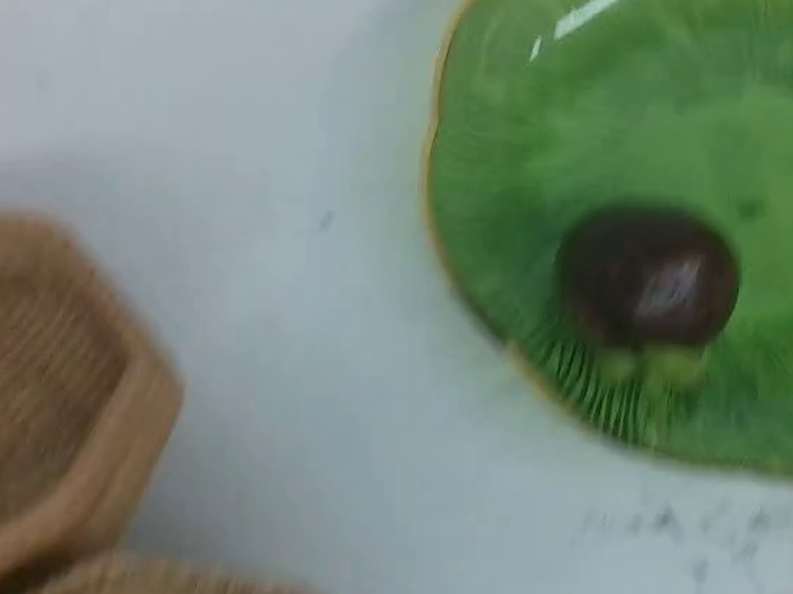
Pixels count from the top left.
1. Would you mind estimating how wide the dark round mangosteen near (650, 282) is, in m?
0.060 m
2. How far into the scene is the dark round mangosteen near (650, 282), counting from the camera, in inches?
16.7 in
